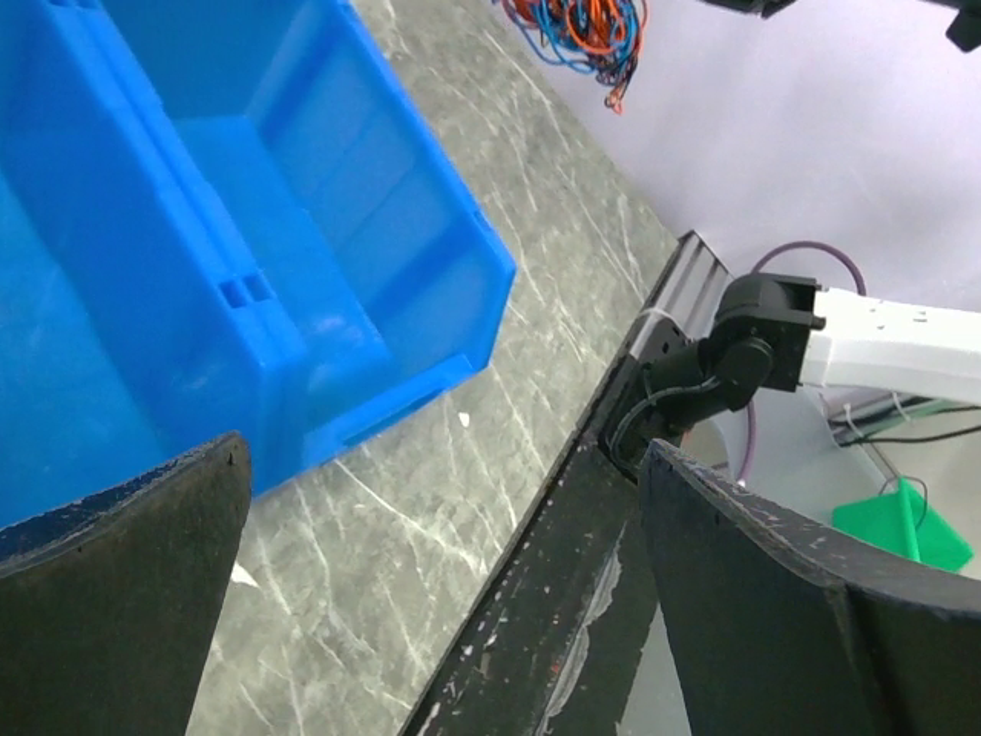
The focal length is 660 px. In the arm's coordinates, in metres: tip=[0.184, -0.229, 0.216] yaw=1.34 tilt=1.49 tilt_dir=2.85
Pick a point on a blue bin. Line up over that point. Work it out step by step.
Blue bin: at (121, 282)
Where the gripper would land: (181, 619)
Error right in the picture ≈ -0.070 m
Error up in the picture ≈ 0.119 m
Picture right, in the arm's axes = (cos(yaw), sin(yaw)) = (cos(1.34), sin(1.34)) = (0.229, 0.973)
Picture up, in the arm's axes = (-sin(yaw), cos(yaw)) = (-0.973, 0.229)
Move = error right × picture right + error up × picture up = -0.070 × (0.229, 0.973) + 0.119 × (-0.973, 0.229) = (-0.132, -0.041) m
Goal = tip + move = (0.184, -0.229) + (-0.132, -0.041) = (0.052, -0.270) m
Distance to move = √((-0.132)² + (-0.041)²) = 0.138 m
Lined up already (within 0.02 m)? 0.138 ≥ 0.02, so no
